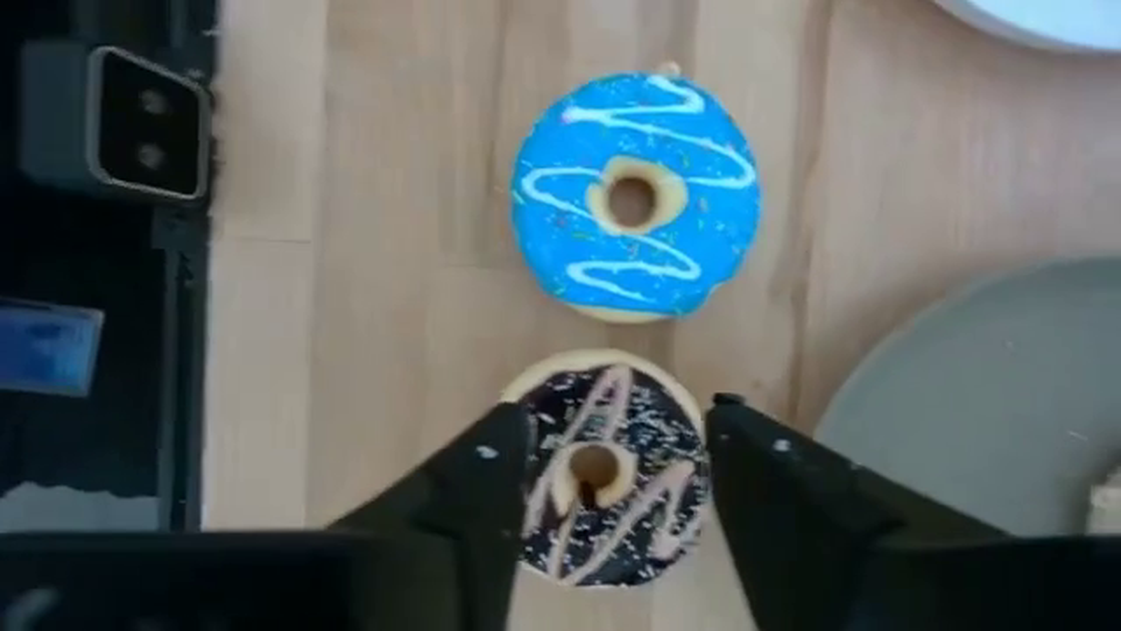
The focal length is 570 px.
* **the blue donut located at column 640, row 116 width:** 81 millimeters.
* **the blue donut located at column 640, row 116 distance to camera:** 182 millimeters.
